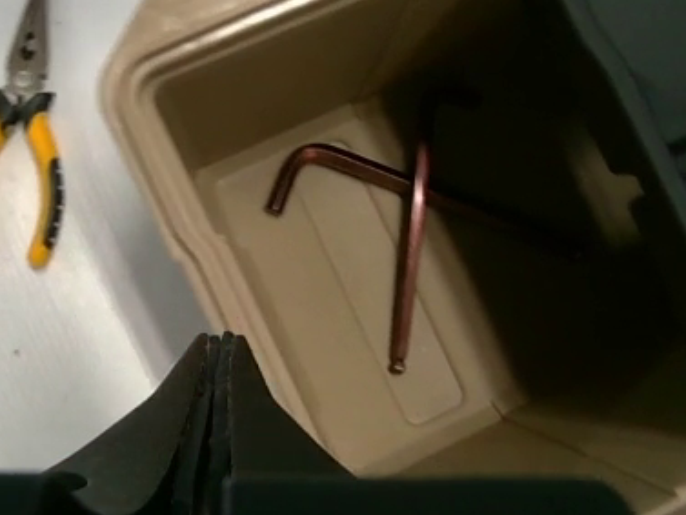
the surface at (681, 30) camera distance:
0.309 meters
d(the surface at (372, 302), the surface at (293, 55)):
0.170 meters
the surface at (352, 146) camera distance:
0.408 meters
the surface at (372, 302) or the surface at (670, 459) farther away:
The surface at (372, 302)
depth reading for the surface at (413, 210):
0.402 meters
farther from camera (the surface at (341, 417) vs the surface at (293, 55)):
The surface at (341, 417)
